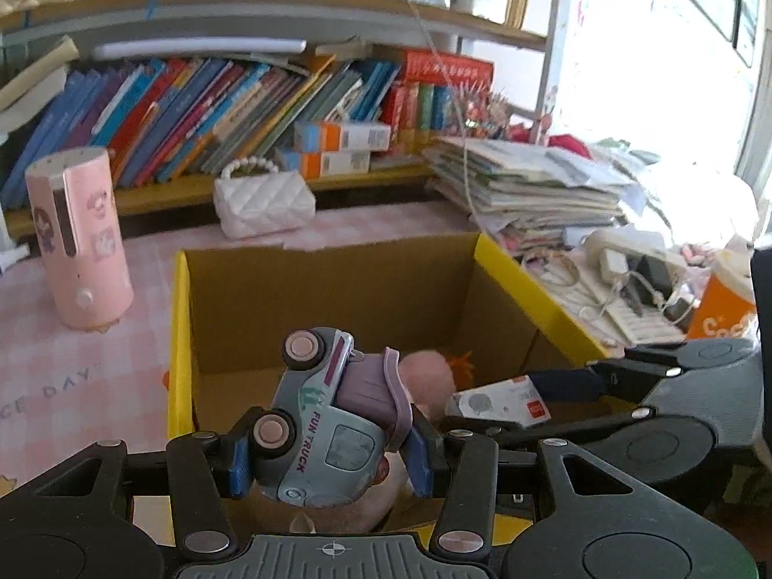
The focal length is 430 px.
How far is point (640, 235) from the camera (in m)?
0.553
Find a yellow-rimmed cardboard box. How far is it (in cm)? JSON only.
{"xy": [180, 328], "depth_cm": 22.3}
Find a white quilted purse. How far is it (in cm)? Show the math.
Position in the image: (264, 204)
Endpoints: (214, 203), (307, 186)
Span in the image = sqrt((307 - 214)^2 + (203 - 186)^2) = 95 px
Physical span ≈ 12.6 cm
Distance = focal length * physical span / span in the image = 430 * 12.6 / 95 = 57.0 cm
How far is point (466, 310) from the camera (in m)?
0.363
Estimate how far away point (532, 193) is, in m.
0.545
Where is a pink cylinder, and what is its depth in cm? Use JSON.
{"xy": [79, 241], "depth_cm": 32.9}
